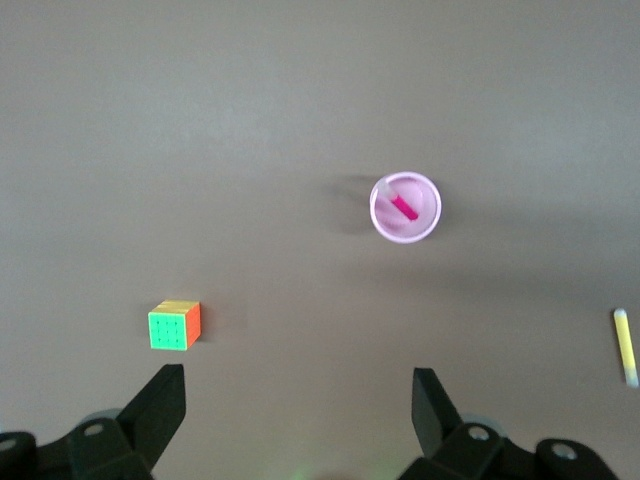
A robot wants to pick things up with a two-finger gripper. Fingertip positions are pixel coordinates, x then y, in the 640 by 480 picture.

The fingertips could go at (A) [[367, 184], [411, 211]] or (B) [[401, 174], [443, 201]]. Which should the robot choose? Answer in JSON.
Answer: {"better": "A", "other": "finger_hits_object"}

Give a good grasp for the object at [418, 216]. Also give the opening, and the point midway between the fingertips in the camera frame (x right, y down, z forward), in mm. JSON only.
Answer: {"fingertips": [[393, 158], [394, 214]], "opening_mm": 73, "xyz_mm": [93, -75, 510]}

